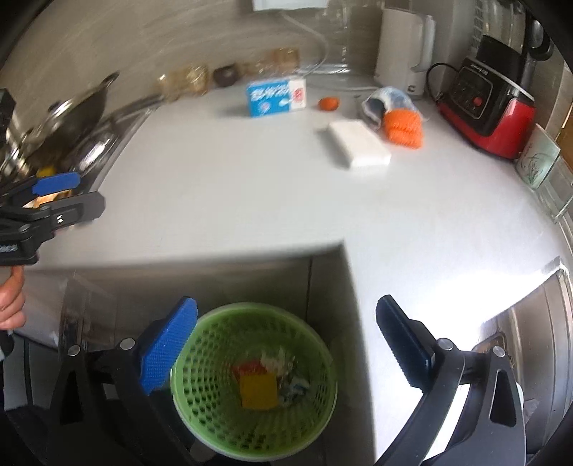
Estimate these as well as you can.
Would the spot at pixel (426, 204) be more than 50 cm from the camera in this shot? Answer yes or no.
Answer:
No.
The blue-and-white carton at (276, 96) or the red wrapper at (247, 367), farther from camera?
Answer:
red wrapper
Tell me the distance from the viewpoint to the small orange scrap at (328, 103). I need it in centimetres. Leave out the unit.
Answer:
35.8
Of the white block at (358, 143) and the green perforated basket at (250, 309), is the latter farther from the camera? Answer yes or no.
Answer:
Yes.
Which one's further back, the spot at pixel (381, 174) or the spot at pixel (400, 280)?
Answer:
spot at pixel (381, 174)
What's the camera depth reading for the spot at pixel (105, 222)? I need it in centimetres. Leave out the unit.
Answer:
26.2
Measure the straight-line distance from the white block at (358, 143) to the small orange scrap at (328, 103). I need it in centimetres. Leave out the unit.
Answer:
14.7
